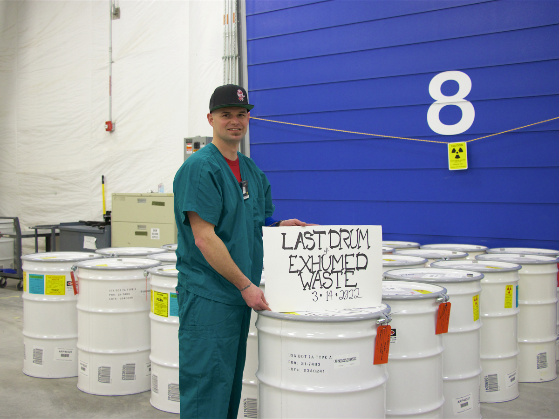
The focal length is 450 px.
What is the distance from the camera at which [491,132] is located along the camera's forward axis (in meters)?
3.79

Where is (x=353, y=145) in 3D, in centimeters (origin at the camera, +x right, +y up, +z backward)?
(70, 61, -430)

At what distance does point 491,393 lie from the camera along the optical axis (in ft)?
8.87

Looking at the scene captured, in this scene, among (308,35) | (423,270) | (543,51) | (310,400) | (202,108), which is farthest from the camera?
(202,108)

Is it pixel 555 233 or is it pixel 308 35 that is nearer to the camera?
pixel 555 233

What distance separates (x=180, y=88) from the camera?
18.7 ft

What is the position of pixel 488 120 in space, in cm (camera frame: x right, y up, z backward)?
(173, 74, -379)

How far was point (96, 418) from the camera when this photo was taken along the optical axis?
7.93 feet

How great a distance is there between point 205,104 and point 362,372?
4.40 metres

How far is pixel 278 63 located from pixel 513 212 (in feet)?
8.58

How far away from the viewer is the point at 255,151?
4.77 m

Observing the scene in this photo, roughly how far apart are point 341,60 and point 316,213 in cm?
150

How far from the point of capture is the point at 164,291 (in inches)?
97.2

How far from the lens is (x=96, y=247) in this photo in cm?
521

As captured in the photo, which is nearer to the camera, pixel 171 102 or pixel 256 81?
pixel 256 81

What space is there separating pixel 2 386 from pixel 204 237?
2226mm

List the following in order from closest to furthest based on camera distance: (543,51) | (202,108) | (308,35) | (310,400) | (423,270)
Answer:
(310,400) → (423,270) → (543,51) → (308,35) → (202,108)

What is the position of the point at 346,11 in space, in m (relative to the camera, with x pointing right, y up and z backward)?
(0.64, 1.88, -4.31)

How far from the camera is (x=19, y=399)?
266 cm

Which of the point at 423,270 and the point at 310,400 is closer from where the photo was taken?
the point at 310,400

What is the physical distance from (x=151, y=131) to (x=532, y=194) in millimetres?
4433

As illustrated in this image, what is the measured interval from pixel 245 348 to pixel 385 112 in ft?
9.87

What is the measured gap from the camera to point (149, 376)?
2789 mm
